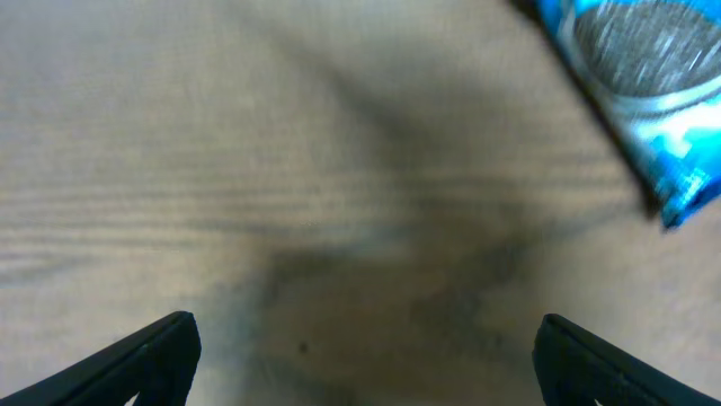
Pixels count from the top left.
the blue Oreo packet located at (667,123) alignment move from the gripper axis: right by 0.092 m and up by 0.046 m
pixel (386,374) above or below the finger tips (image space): below
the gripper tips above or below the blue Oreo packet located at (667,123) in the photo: below
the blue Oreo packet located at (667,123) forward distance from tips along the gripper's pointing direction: 0.038 m
